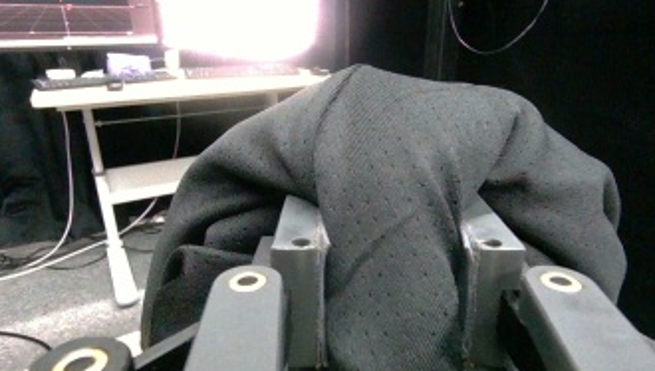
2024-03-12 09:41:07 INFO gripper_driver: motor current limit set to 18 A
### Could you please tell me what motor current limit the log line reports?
18 A

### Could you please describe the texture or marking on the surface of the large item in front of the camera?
It is dotted with small, dark perforation-like spots.

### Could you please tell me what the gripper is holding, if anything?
A dark grey cloth

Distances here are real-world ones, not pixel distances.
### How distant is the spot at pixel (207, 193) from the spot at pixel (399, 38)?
Around 1.424 m.

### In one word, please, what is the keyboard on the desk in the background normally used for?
Typing

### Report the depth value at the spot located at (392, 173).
Around 0.088 m.

